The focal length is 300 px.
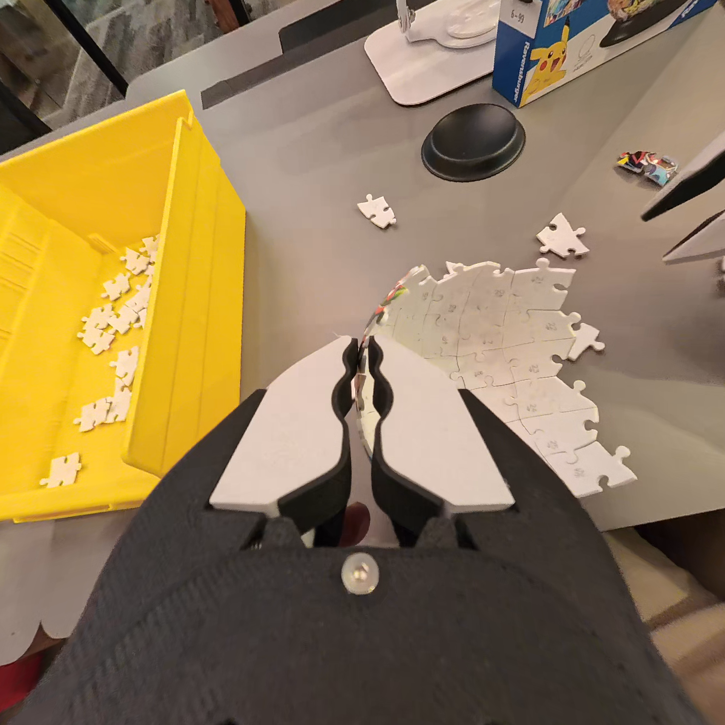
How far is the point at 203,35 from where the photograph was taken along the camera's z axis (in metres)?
2.125

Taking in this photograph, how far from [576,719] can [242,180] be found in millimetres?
430

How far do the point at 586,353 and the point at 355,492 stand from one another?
0.177 m

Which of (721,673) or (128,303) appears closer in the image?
(721,673)

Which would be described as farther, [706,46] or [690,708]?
[706,46]

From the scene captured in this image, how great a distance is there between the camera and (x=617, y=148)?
24.6cm

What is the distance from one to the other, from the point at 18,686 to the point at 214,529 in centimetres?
144.3

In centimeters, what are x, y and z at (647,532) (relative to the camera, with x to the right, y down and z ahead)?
(20.8, 12.4, 22.2)

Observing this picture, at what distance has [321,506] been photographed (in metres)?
0.070

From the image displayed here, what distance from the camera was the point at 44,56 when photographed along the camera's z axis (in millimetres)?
2512

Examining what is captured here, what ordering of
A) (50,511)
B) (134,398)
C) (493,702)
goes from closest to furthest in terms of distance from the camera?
(493,702) < (134,398) < (50,511)

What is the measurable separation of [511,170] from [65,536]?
0.477m

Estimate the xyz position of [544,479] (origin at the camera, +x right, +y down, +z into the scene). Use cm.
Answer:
(4.1, 2.6, 6.8)

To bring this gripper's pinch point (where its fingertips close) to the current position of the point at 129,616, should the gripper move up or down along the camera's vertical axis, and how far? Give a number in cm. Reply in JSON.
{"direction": "down", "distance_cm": 5.0}

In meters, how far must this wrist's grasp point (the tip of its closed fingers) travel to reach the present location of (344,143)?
0.293

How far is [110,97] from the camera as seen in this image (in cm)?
212.2

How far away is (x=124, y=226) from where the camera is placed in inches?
12.88

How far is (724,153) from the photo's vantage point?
138 millimetres

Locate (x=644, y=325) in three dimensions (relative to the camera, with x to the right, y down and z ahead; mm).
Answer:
(182, -24, 196)

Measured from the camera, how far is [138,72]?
216.9 centimetres

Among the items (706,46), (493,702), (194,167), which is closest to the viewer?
(493,702)

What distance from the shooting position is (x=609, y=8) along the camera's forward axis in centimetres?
24.2

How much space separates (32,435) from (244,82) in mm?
494

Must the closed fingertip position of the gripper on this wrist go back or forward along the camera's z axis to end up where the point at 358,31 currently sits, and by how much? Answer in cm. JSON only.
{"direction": "forward", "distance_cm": 25.6}

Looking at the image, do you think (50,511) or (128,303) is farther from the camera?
(128,303)

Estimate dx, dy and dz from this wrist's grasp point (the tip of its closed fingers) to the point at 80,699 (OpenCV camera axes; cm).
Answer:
(-3.5, 5.2, -10.5)

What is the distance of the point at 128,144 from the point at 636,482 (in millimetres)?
444
